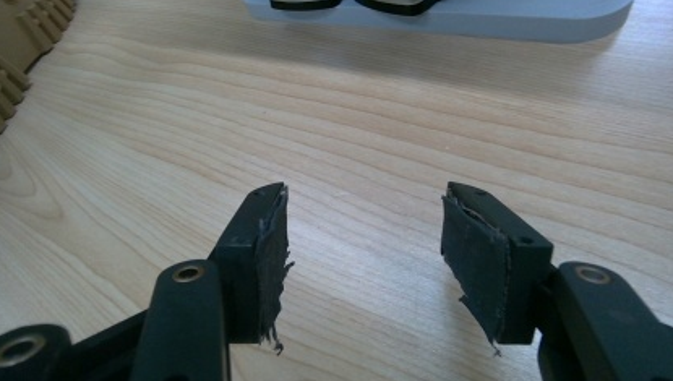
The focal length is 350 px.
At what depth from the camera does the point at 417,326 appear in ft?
0.392

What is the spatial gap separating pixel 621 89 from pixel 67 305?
26.5 cm

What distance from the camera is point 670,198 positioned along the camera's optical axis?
0.393ft

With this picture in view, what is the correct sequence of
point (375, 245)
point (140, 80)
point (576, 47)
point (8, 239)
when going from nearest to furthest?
point (375, 245)
point (576, 47)
point (8, 239)
point (140, 80)

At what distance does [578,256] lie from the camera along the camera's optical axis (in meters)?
0.118

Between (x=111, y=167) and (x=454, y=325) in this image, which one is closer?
(x=454, y=325)

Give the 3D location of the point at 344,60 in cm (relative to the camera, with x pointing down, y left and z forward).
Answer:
(-7.6, -0.5, 20.5)

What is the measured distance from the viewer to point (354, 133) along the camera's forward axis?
173 mm

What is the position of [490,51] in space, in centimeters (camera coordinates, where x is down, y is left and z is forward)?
(-7.1, -7.8, 17.8)

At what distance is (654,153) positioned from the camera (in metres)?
0.129

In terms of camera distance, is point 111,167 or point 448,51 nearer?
point 448,51

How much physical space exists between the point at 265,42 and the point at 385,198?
15.3 cm

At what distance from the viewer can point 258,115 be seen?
0.199 metres

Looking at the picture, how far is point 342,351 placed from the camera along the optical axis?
0.399 ft

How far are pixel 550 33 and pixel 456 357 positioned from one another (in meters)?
0.155

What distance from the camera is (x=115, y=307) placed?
0.512 ft

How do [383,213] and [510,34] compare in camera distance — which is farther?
[510,34]

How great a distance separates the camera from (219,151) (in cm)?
19.2

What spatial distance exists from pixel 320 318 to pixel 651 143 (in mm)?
140

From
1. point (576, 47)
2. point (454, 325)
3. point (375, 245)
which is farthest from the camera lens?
point (576, 47)

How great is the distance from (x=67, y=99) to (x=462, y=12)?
291 millimetres

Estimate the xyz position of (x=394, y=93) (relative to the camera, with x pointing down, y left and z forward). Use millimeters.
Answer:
(-50, -30, 180)

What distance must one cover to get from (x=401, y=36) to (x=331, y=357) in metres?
0.173
